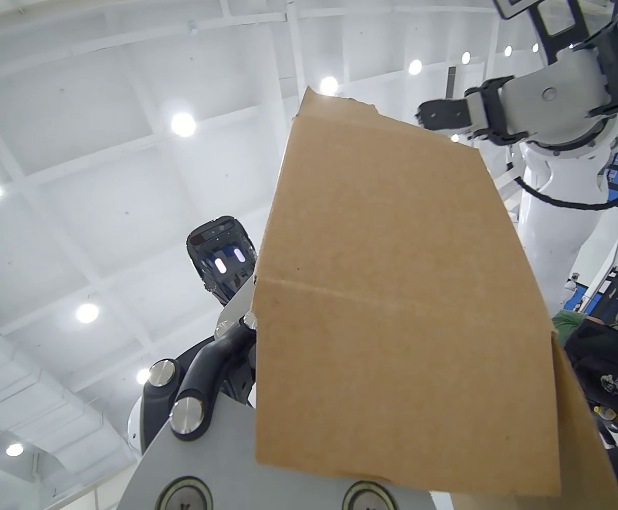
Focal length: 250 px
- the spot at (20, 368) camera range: 10.6 feet
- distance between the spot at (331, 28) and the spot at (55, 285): 18.7 feet
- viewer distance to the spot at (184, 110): 10.4 feet
